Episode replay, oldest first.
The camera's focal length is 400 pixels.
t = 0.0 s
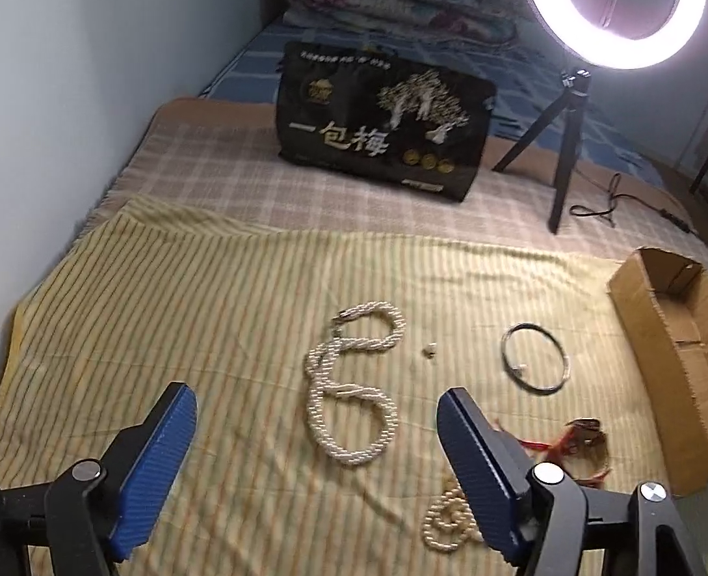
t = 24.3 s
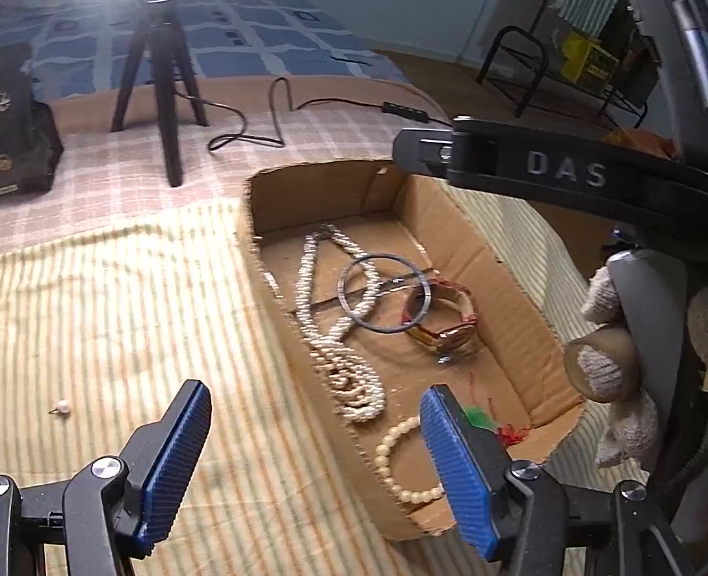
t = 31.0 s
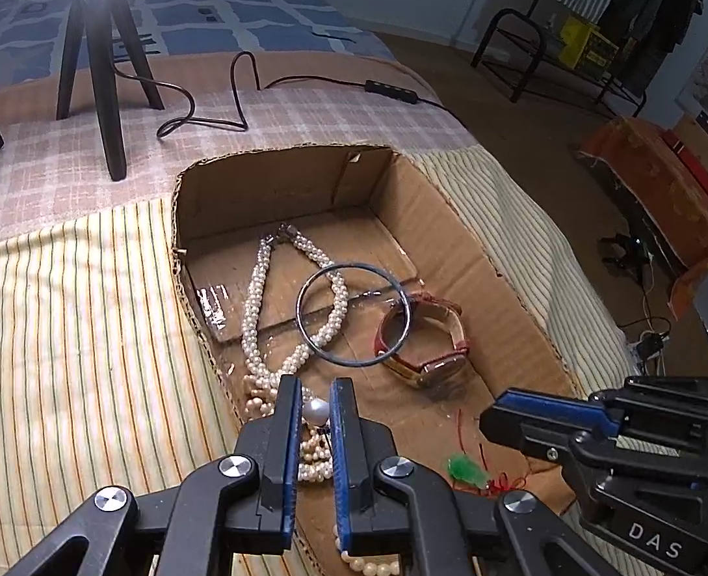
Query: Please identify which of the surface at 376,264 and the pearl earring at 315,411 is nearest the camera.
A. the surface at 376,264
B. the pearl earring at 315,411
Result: B
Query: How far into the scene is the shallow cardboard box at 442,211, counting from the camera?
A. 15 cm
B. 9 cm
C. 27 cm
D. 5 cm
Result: C
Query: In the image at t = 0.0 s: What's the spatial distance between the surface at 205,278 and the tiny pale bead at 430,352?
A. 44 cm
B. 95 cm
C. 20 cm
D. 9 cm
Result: C
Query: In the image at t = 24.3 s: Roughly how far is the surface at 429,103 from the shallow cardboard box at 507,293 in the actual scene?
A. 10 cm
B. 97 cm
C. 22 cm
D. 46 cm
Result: D
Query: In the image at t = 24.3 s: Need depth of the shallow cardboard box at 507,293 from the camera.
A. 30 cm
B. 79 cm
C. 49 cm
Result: A
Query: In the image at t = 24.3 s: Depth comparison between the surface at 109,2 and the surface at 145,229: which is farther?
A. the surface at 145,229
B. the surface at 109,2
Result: B
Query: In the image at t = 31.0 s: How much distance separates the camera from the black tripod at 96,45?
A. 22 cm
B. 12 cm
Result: A
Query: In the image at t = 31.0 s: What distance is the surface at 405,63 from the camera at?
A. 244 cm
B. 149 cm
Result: B
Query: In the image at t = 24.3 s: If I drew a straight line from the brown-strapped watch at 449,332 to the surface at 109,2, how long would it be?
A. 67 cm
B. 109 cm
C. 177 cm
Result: B
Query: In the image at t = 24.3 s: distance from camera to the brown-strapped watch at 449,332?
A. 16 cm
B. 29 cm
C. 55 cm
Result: B
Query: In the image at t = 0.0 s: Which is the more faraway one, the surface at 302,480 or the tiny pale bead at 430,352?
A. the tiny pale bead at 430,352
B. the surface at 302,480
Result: A
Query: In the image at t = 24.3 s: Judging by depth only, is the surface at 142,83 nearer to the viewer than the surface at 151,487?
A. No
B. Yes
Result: A
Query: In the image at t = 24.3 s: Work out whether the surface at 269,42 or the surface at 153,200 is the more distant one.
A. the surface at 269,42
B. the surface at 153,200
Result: A
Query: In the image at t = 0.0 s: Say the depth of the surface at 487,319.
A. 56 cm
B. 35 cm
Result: B
